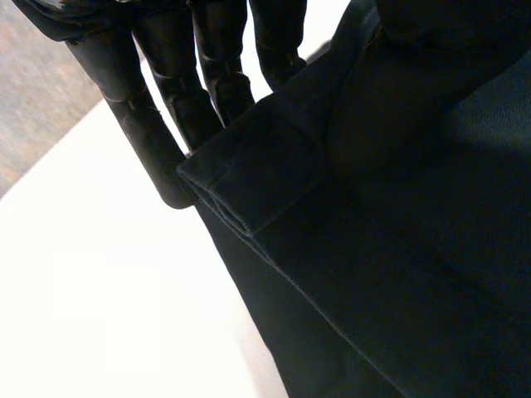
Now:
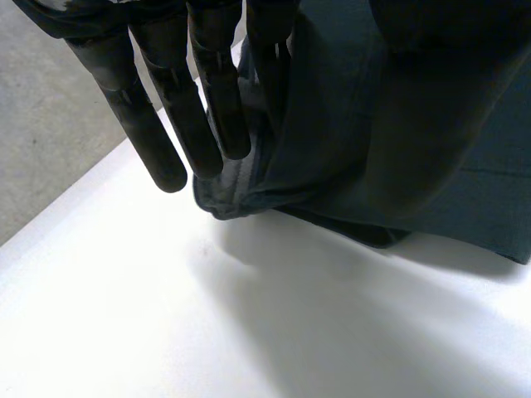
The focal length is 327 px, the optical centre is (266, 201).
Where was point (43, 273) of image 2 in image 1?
[118, 183]
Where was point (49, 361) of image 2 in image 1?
[158, 308]
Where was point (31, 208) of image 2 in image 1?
[84, 101]
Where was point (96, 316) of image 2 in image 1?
[214, 257]
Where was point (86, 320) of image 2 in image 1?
[200, 261]
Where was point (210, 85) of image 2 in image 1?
moved
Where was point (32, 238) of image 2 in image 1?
[93, 137]
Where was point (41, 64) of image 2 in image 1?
out of view
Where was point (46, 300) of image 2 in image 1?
[131, 220]
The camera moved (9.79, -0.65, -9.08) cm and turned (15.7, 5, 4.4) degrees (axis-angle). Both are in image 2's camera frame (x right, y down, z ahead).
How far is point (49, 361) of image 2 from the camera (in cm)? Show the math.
Same point in image 1: (158, 308)
Lens distortion: small
With the camera's turn undone = (158, 308) rotated by (-15.7, -5, -4.4) degrees = (120, 438)
Disparity in y = 438 - 361 = 77 px
Pixels from centre = 438 - 201 = 237 px
Depth = (focal length · move down - pixels from centre · move ahead) / disparity = (327 · (-0.65) - 237 · (-9.08)) / 77 = (-212.55 - (-2151.96)) / 77 = 1939.41 / 77 = 25.2 cm
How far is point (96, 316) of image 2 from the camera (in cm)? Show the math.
Same point in image 1: (214, 257)
Lens distortion: small
With the camera's turn undone = (214, 257) rotated by (-15.7, -5, -4.4) degrees = (186, 364)
Disparity in x = 186 - 96 = 90 px
Pixels from centre = 186 - 266 = -80 px
Depth = (focal length · move right - pixels from centre · move ahead) / disparity = (327 · 9.79 - (-80) · (-9.08)) / 90 = (3201.33 - 726.4) / 90 = 2474.93 / 90 = 27.5 cm
